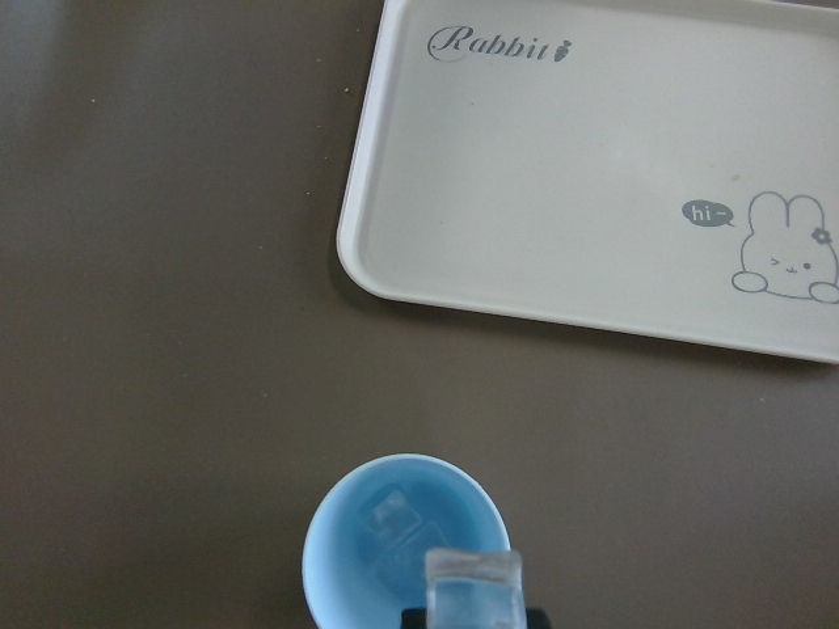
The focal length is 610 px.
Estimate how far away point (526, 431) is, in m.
0.314
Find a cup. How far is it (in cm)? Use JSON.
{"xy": [403, 505], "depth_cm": 29.8}
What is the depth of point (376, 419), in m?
0.317
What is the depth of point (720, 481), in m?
0.306
